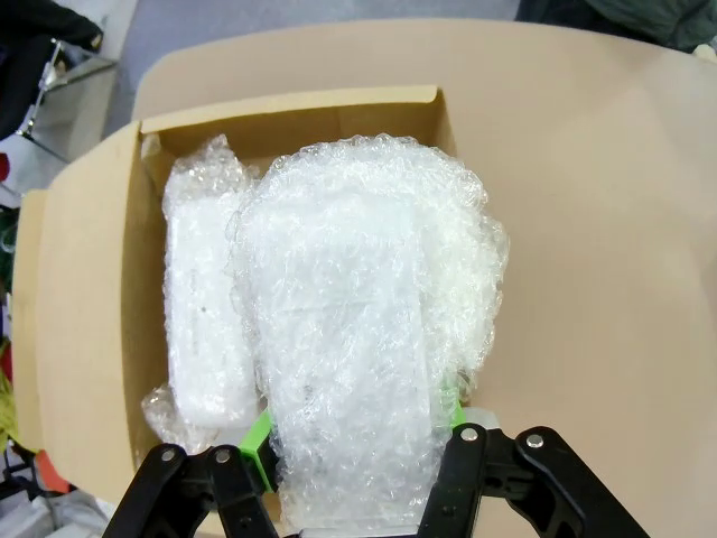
Question: Based on this photo, what's the distance between the spot at (18, 379) and the cardboard box at (291, 105), in centimetres? Answer in JSON.
Answer: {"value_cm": 32.5}

Question: Please report the distance between the lens and the cardboard box at (291, 105). Measure in centimetres. Answer in JSON.
Answer: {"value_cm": 20.7}

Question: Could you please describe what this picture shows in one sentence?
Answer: A black gripper with bright green parts is at a bubble-wrapped item over an open cardboard box on a tan table, with another wrapped item inside the box.

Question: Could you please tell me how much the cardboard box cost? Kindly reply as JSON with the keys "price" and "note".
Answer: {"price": null, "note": "The price can't be told from the photo."}

Question: How far away does the spot at (31, 210) sit from the point where this was shot, in centimetres? Answer in JSON.
Answer: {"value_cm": 28.2}

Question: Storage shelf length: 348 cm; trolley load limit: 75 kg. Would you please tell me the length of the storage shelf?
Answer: The storage shelf is 348 cm long.

